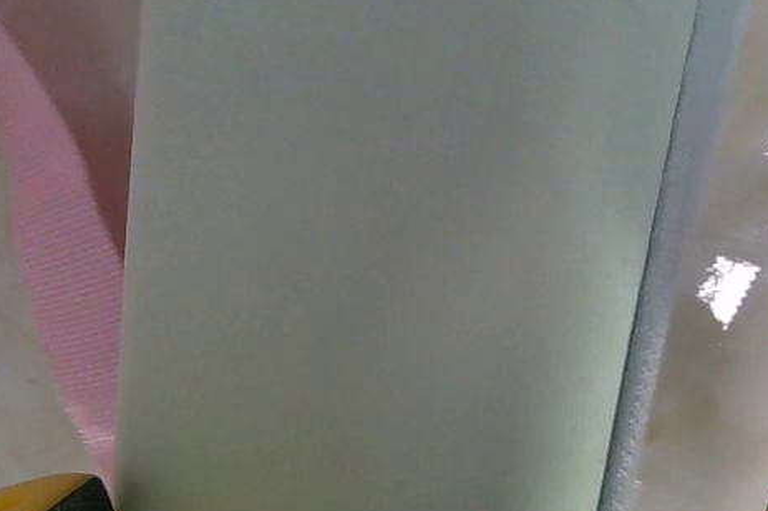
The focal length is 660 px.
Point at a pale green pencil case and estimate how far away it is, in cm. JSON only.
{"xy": [393, 253], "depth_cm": 8.4}
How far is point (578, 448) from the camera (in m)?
0.090
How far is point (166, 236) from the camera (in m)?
0.087
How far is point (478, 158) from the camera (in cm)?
8.2
